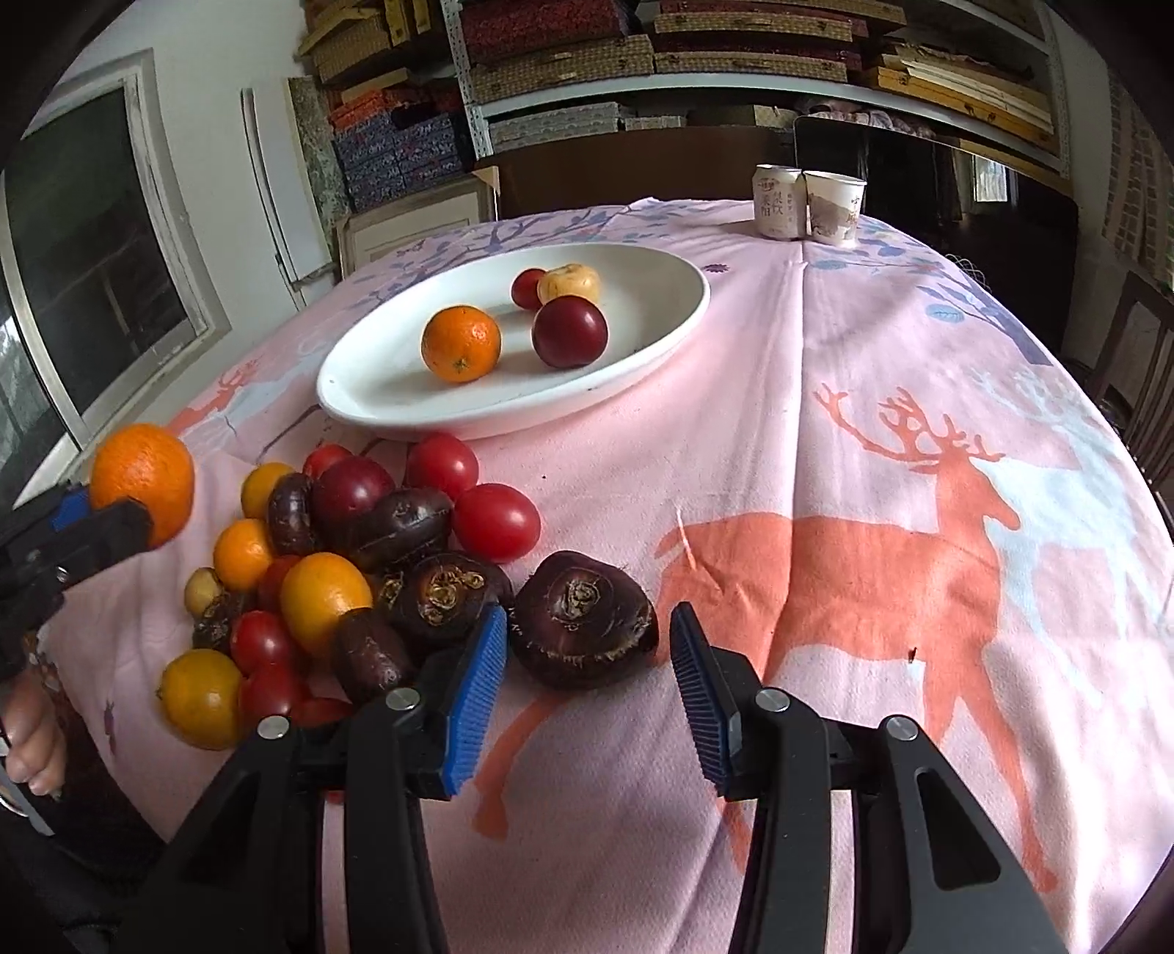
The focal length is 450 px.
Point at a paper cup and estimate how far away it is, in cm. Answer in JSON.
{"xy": [833, 197], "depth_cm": 35.7}
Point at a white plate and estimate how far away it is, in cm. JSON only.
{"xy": [376, 382], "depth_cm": 27.4}
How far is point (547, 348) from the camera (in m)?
0.231
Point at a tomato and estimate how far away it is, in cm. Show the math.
Location: (495, 518)
Endpoints: (454, 507), (539, 537)
Size in pixels = √((539 - 454)² + (537 - 507)²) = 90 px
Physical size ≈ 3.2 cm
Depth = focal length × physical size / size in pixels = 450 × 3.2 / 90 = 16.0 cm
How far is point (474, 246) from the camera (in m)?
0.563
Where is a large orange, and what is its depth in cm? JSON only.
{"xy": [462, 339], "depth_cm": 23.3}
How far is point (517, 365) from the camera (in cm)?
26.3
